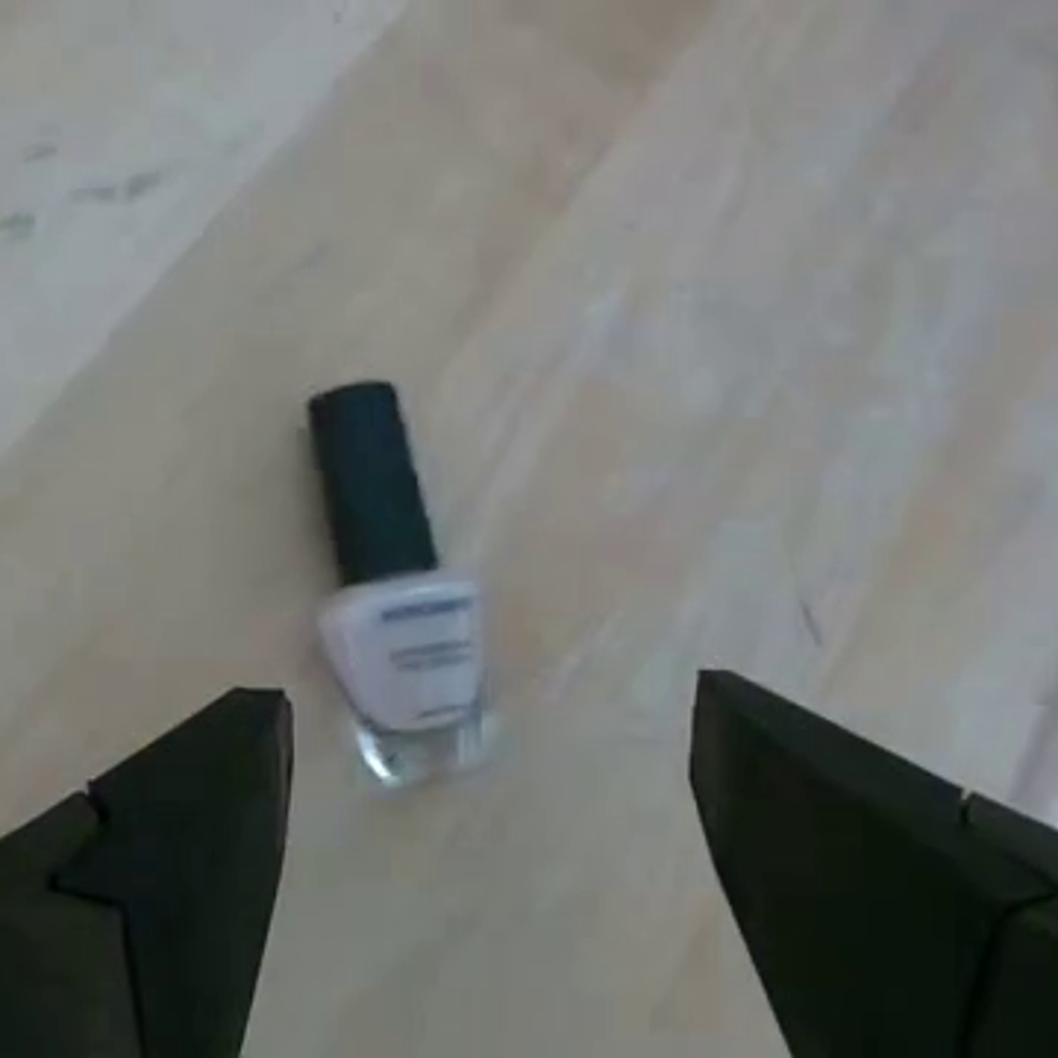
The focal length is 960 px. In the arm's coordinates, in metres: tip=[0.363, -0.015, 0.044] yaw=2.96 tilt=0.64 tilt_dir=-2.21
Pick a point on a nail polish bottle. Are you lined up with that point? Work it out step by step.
Nail polish bottle: pixel (392, 598)
Spot straight below the gripper: (380, 718)
Offset right in the image ~ 0.001 m
Offset up in the image ~ 0.018 m
Image right, in the arm's axes = (cos(yaw), sin(yaw)) = (cos(2.96), sin(2.96)) = (-0.984, 0.181)
Image up, in the arm's axes = (-sin(yaw), cos(yaw)) = (-0.181, -0.984)
Move = offset right * image right + offset up * image up = 0.001 * (-0.984, 0.181) + 0.018 * (-0.181, -0.984) = (-0.004, -0.018) m
Goal = tip + move = (0.363, -0.015) + (-0.004, -0.018) = (0.359, -0.033) m
Distance to move = sqrt((-0.004)**2 + (-0.018)**2) = 0.018 m
Lined up (within 0.02 m)? 0.018 < 0.02, so yes
